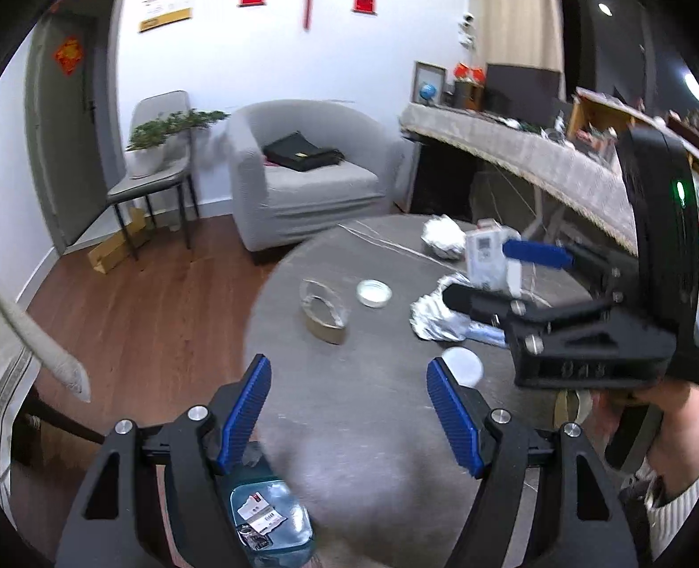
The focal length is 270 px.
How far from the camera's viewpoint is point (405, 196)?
5.313ft

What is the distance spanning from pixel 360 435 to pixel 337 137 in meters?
1.34

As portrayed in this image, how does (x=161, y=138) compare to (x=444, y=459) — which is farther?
(x=161, y=138)

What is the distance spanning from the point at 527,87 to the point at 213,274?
188.7cm

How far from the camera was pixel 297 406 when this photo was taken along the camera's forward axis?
0.18m

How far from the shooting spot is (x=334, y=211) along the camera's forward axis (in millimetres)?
1081

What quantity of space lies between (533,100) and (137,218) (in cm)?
231.3

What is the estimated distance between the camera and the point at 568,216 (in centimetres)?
87.2

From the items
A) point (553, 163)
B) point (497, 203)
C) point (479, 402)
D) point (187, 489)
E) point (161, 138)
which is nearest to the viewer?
point (187, 489)

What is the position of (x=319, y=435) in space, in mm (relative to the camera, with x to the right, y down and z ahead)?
(-20, 103, 164)

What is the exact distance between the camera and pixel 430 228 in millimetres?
341

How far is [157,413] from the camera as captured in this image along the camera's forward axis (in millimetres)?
584

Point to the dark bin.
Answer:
(270, 528)

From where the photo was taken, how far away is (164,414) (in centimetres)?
58.9

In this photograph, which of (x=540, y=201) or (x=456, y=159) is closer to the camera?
(x=540, y=201)

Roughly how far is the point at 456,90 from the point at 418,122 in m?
0.40

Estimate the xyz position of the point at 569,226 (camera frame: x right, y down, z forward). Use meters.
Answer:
(0.955, -0.253, 0.878)

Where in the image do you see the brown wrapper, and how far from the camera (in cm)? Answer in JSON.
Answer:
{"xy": [323, 310], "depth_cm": 25.6}

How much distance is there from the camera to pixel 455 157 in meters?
1.45
